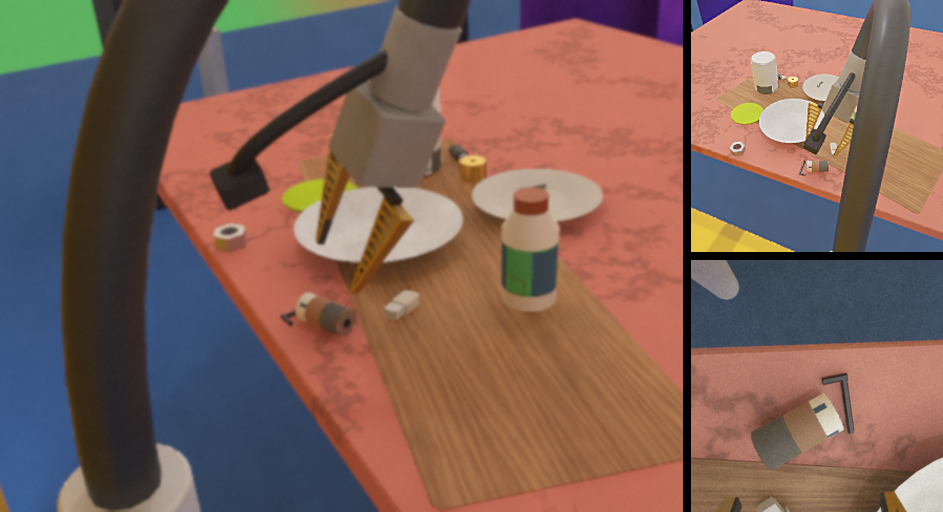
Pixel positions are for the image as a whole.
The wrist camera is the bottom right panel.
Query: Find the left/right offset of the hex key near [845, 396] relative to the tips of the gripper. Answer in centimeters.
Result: Right 2.0 cm.
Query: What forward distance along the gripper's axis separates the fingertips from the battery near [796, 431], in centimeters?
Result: 3.6 cm.
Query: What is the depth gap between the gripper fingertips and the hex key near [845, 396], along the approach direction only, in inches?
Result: 2.6 in.
